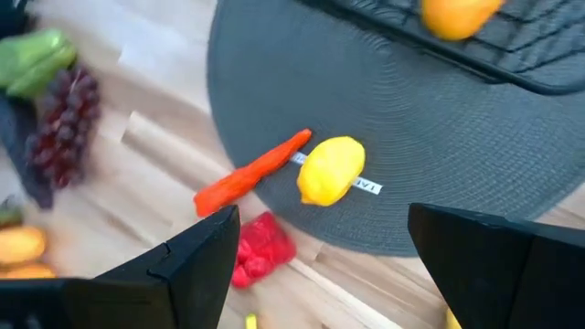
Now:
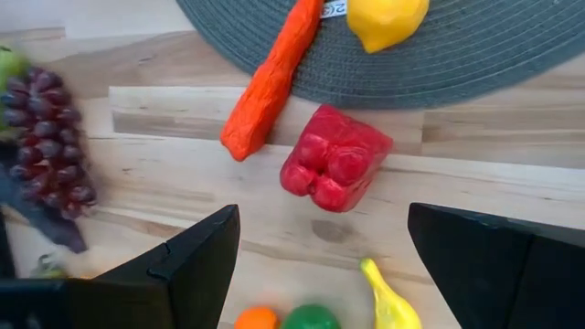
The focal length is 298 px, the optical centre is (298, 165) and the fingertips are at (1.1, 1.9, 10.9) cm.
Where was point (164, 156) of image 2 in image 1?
[148, 179]
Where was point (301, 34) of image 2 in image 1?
[272, 165]
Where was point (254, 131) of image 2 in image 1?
[217, 205]
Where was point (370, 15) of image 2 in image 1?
[309, 183]
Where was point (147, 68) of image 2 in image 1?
[167, 117]
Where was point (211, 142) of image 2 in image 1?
[187, 189]
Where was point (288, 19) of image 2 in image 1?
[270, 152]
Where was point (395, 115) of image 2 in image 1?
[306, 236]
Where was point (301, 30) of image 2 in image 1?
[273, 163]
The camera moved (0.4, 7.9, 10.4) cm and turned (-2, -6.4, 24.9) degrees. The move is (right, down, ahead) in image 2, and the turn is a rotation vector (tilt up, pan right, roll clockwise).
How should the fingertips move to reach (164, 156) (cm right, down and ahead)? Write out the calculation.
Match in image 1: (148, 179)
Lens distortion: small
Without the rotation = (148, 179) rotated by (2, 6.4, -24.9) degrees = (204, 220)
Disparity in y = 220 - 156 = 64 px
Pixels from centre = 220 - 165 = 55 px
Depth = (focal length × move down - pixels from centre × move ahead) / disparity = (298 × 7.9 - 55 × 10.4) / 64 = (2354.2 - 572) / 64 = 1782.2 / 64 = 27.8 cm
Right of the camera = (x - centre x) × depth / focal length = (164 - 298) × 27.8 / 298 = -12.5 cm
Down from the camera = (y - centre y) × depth / focal length = (156 - 165) × 27.8 / 298 = -0.8 cm
Offset = (right, down, depth) - fingertips = (-12.5, -0.8, 27.8) - (1.1, 1.9, 10.9) = (-13.6, -2.7, 16.9) cm
Between the fingers? no
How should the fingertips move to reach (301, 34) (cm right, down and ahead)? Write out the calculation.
Match in image 1: (272, 165)
Lens distortion: small
Without the rotation = (272, 165) rotated by (2, 6.4, -24.9) degrees = (305, 159)
Disparity in y = 159 - 34 = 125 px
Pixels from centre = 159 - 165 = -6 px
Depth = (focal length × move down - pixels from centre × move ahead) / disparity = (298 × 7.9 - (-6) × 10.4) / 125 = (2354.2 - (-62.4)) / 125 = 2416.6 / 125 = 19.3 cm
Right of the camera = (x - centre x) × depth / focal length = (301 - 298) × 19.3 / 298 = 0.2 cm
Down from the camera = (y - centre y) × depth / focal length = (34 - 165) × 19.3 / 298 = -8.5 cm
Offset = (right, down, depth) - fingertips = (0.2, -8.5, 19.3) - (1.1, 1.9, 10.9) = (-0.9, -10.4, 8.4) cm
Between the fingers? no
